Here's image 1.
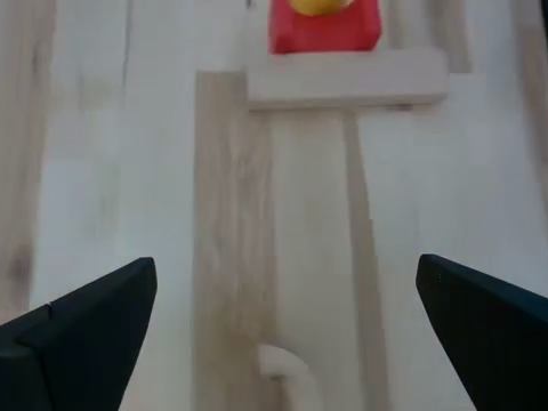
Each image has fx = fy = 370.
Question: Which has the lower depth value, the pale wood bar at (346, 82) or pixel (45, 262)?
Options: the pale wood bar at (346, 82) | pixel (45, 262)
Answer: pixel (45, 262)

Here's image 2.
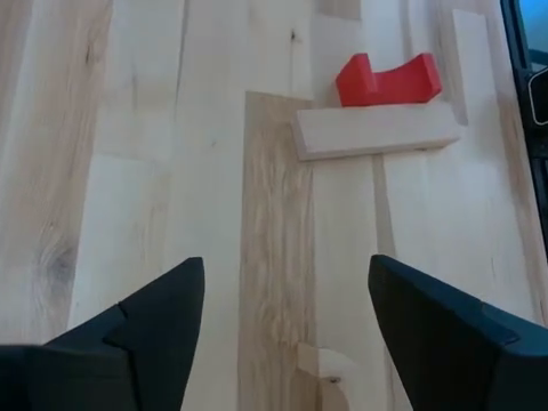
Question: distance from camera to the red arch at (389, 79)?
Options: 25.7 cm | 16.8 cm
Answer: 25.7 cm

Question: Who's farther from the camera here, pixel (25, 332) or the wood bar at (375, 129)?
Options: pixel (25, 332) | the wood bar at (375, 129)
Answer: the wood bar at (375, 129)

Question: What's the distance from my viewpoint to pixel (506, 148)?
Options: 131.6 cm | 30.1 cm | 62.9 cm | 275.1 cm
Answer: 30.1 cm

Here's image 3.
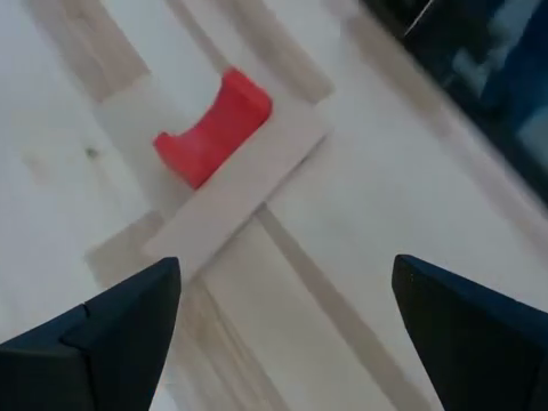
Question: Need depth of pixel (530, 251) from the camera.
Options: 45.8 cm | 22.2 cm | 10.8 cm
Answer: 22.2 cm

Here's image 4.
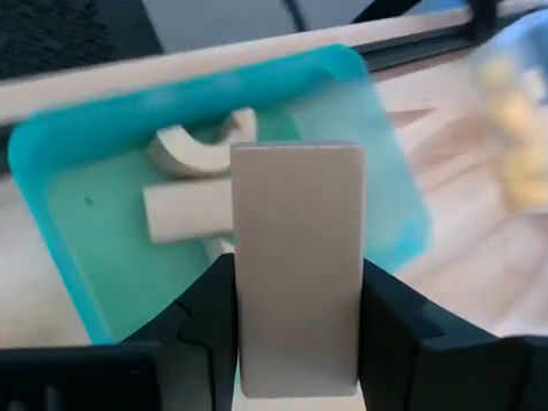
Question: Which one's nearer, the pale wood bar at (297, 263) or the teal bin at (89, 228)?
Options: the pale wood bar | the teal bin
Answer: the pale wood bar

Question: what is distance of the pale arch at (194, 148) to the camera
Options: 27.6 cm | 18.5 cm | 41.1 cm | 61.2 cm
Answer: 18.5 cm

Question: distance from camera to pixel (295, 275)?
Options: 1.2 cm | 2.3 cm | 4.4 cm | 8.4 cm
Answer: 8.4 cm

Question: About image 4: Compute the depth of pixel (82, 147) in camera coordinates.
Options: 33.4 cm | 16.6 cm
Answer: 16.6 cm

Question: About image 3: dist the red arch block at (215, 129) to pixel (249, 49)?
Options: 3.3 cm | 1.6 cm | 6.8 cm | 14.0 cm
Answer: 6.8 cm

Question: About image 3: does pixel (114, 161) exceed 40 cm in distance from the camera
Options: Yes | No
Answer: No

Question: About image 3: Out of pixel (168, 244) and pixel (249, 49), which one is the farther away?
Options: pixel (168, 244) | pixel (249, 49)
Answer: pixel (249, 49)

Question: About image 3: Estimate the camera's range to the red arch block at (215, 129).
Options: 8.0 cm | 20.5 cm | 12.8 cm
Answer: 20.5 cm

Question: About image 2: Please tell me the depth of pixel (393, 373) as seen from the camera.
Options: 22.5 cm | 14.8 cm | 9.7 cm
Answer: 22.5 cm

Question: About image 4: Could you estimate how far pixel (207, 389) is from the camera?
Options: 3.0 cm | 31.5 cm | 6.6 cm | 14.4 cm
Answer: 6.6 cm

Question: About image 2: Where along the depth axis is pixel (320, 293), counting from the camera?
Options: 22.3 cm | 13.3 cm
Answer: 22.3 cm

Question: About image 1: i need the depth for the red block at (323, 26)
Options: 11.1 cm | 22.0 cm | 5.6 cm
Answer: 22.0 cm

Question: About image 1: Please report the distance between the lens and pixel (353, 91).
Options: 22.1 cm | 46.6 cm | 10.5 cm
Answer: 22.1 cm

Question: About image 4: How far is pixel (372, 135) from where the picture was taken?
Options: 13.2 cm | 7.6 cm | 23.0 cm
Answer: 23.0 cm

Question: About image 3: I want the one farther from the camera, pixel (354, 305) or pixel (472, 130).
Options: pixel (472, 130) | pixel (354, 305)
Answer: pixel (472, 130)

